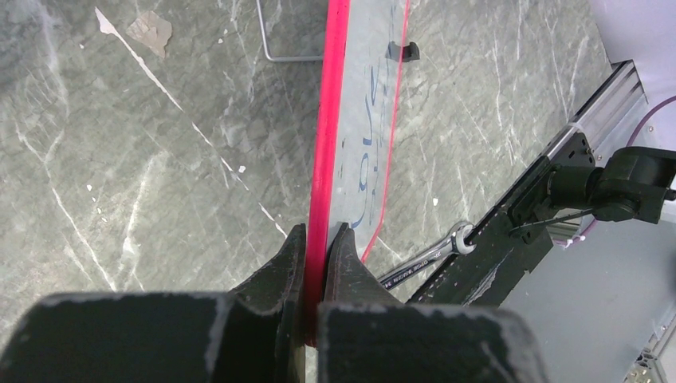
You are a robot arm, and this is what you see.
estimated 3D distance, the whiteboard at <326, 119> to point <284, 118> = 26 centimetres.
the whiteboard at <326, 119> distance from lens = 10 centimetres.
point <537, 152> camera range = 52 centimetres.
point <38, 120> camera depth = 27 centimetres.
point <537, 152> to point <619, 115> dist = 22 centimetres.
